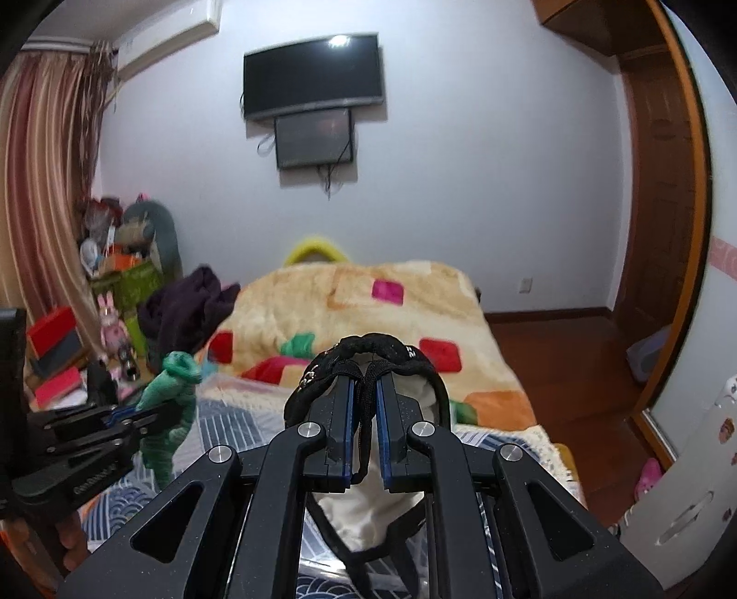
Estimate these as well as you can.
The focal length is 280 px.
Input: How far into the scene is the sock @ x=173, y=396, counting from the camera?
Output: 169 mm.
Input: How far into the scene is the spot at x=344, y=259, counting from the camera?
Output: 1543 mm.
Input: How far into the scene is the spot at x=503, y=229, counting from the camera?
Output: 1440 mm.
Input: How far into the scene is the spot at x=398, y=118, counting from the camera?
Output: 1220 mm.
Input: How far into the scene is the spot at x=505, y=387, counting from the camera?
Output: 441 mm.
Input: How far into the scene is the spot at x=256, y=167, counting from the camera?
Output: 1347 mm.
